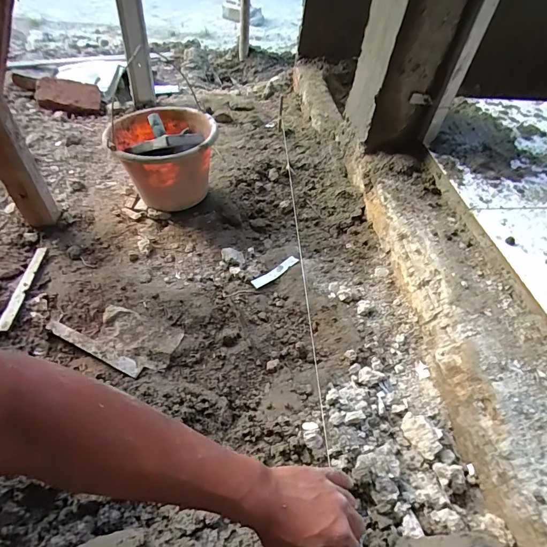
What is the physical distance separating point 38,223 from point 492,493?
3.219 ft

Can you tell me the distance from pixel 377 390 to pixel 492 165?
0.59 metres

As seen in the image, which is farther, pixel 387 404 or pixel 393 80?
pixel 393 80

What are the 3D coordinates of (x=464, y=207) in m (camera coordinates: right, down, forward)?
(0.391, -0.136, 0.757)

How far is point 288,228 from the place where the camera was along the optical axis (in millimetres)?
888

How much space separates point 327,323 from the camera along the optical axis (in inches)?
28.24

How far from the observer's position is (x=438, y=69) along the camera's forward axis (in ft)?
2.57

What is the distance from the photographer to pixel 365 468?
50.7 cm

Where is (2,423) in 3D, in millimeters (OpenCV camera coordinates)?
(-187, 103, 254)

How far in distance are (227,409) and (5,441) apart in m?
0.36

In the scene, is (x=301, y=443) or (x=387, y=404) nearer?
(x=301, y=443)

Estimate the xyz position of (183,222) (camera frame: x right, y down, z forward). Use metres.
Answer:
(-0.211, -0.119, 0.866)

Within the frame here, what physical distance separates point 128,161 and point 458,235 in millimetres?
682

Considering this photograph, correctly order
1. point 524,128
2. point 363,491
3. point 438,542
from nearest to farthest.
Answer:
point 438,542, point 363,491, point 524,128

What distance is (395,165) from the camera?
0.86 meters

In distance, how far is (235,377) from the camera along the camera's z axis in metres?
0.62

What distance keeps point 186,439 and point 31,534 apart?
31.2 cm

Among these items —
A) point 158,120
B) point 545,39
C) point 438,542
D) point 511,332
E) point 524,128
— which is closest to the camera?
point 438,542

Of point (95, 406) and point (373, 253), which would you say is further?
point (373, 253)

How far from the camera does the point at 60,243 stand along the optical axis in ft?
2.64

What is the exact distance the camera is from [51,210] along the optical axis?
2.689ft

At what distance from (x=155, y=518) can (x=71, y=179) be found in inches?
31.65

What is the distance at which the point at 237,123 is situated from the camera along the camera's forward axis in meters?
1.25
